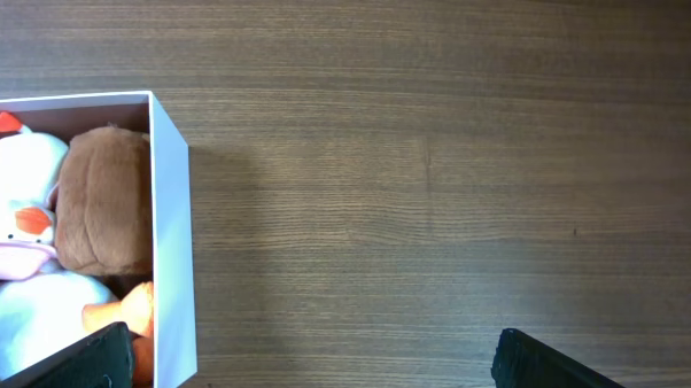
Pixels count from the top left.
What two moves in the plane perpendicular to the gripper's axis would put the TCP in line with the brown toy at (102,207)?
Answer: left by 13.7 cm, then down by 2.6 cm
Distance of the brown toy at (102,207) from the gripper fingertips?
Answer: about 19.5 cm
